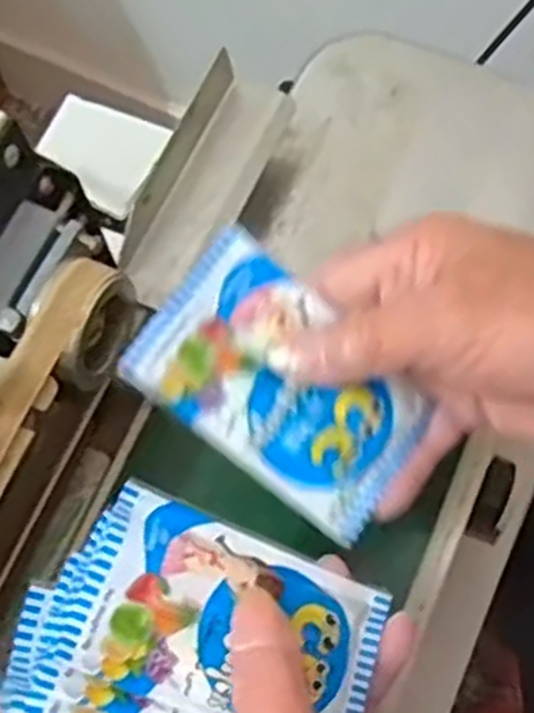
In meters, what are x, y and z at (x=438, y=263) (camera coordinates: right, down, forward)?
(0.060, -0.032, 0.318)

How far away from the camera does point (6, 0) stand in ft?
4.736

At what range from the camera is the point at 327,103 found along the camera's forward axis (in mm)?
468

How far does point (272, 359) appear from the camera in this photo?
31.9 centimetres

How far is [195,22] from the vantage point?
51.92 inches

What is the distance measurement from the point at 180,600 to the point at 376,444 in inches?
3.69

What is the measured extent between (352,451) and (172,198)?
5.83 inches

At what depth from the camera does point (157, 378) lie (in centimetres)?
31.7

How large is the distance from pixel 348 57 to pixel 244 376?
226 mm

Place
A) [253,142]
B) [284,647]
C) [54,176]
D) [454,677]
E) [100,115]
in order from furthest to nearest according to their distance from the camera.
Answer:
[100,115], [454,677], [253,142], [54,176], [284,647]

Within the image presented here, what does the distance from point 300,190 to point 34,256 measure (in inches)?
5.43

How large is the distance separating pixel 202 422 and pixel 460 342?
0.095 meters

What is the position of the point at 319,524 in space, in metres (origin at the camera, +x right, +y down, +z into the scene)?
(0.019, 0.062, 0.326)

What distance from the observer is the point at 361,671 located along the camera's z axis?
301 mm

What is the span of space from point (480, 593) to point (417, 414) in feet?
0.752

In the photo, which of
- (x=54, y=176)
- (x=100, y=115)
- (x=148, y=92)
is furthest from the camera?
(x=148, y=92)

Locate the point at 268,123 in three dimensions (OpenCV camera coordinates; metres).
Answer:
(0.002, -0.104, 0.433)

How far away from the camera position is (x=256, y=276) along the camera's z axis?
328 mm

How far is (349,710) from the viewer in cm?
29.2

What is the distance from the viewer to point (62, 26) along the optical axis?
144.2 cm

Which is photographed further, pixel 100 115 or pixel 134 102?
pixel 134 102

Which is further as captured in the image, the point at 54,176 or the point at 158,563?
the point at 54,176

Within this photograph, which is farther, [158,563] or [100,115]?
[100,115]
